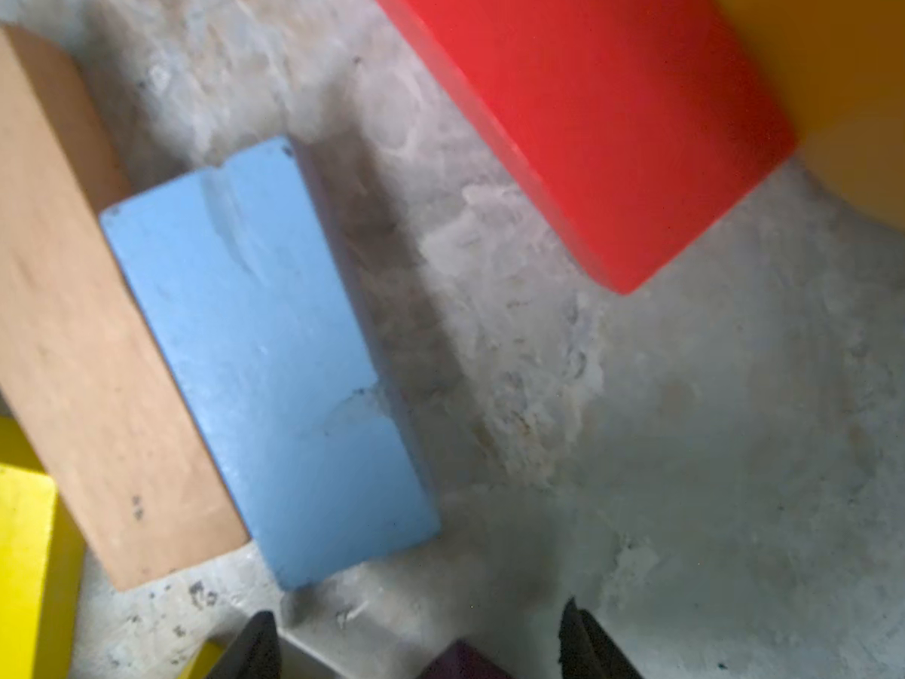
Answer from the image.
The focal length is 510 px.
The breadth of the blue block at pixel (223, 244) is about 0.03 meters.
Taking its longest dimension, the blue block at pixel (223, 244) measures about 0.06 meters.
